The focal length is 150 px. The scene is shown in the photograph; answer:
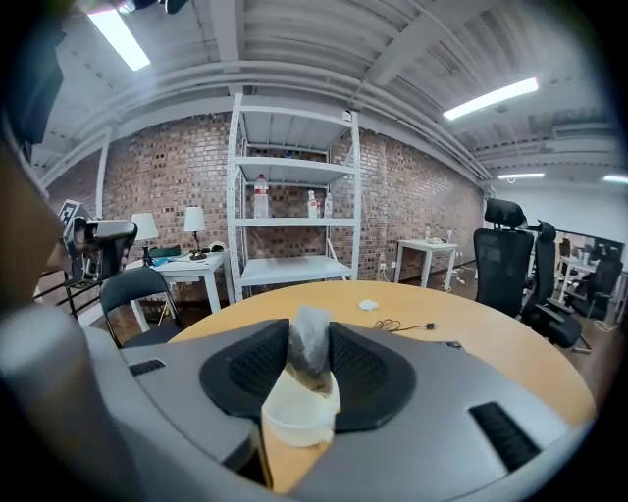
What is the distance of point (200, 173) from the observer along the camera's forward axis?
1.230 metres

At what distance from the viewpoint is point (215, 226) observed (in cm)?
137.9

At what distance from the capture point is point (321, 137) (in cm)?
116.0

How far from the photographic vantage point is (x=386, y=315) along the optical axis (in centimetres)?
37.7

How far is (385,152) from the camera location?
1691 millimetres

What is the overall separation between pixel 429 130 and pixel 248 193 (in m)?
2.604

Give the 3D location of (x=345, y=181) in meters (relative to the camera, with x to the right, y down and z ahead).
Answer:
(0.380, -0.806, 1.646)

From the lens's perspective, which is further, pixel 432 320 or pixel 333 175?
pixel 333 175

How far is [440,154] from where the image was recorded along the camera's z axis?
1.952 metres

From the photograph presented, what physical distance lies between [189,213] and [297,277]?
88.2 centimetres

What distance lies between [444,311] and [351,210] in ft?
5.022

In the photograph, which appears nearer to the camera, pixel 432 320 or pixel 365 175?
pixel 432 320

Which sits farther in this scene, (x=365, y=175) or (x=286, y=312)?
(x=365, y=175)

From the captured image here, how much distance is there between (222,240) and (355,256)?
1.335 m

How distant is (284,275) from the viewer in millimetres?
1069

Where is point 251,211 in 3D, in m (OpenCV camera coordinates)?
(-0.634, -0.396, 1.430)

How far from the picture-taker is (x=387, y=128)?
5.270ft
